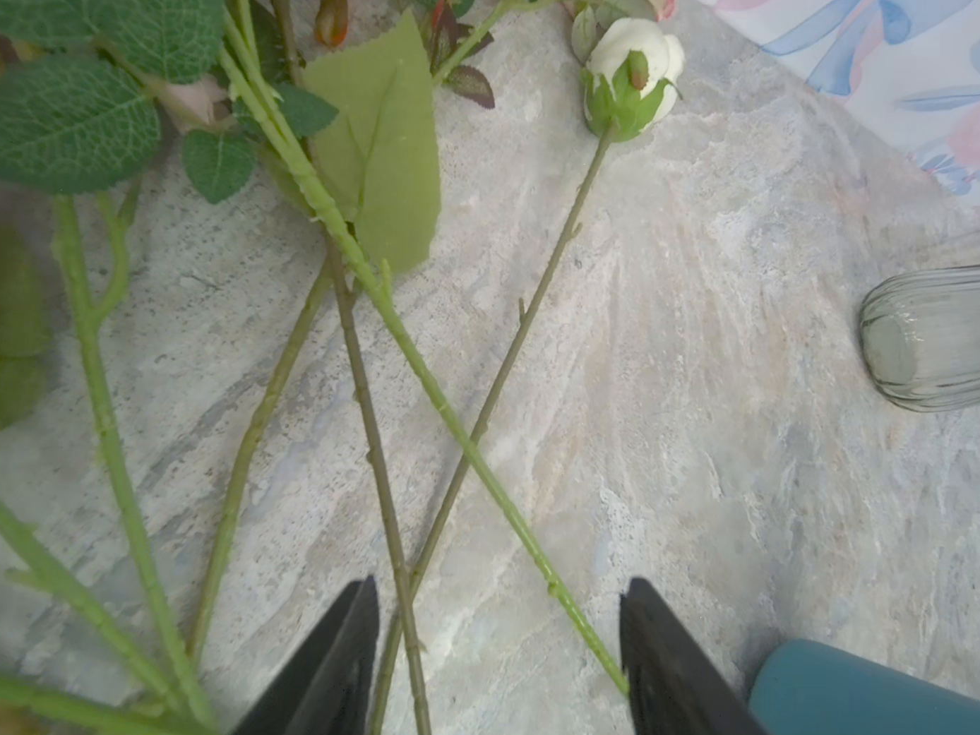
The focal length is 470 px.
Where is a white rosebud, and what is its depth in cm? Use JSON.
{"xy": [634, 66], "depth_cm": 23.7}
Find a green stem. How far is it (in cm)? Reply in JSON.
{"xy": [305, 319], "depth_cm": 16.9}
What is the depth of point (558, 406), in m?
0.224
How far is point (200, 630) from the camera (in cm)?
14.2
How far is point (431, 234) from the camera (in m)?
0.200
